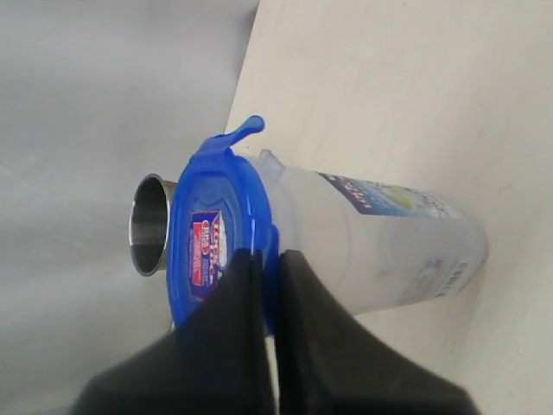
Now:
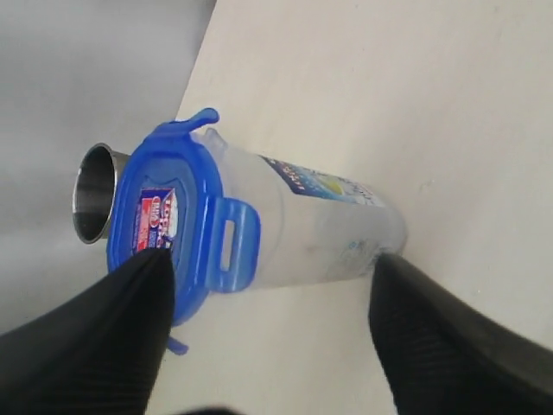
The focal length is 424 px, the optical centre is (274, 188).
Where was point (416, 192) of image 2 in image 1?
[494, 197]
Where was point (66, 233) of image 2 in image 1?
[124, 262]
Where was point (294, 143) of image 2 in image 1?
[347, 154]
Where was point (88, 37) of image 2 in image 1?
[131, 68]
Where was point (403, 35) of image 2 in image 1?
[462, 24]
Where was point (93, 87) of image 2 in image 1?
[140, 117]
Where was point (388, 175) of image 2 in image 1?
[459, 180]
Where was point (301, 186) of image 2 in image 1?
[366, 204]
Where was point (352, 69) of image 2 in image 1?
[405, 68]
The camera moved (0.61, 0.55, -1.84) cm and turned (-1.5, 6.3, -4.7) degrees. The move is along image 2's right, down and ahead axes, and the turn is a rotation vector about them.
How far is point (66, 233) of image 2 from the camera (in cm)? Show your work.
Match in image 1: (124, 262)
Lens distortion: small
Corrected for the turn = (124, 262) rotated by (1.5, -6.3, 4.7) degrees = (64, 239)
Shift in y = 239 - 233 = 6 px, too small to triangulate
Depth by eye ≈ 51.1 cm
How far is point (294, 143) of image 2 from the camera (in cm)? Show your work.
Match in image 1: (347, 154)
Lens distortion: small
Corrected for the turn = (347, 154) rotated by (1.5, -6.3, 4.7) degrees = (303, 147)
Shift in x = 303 - 294 = 9 px, too small to triangulate
Depth by eye ≈ 37.3 cm
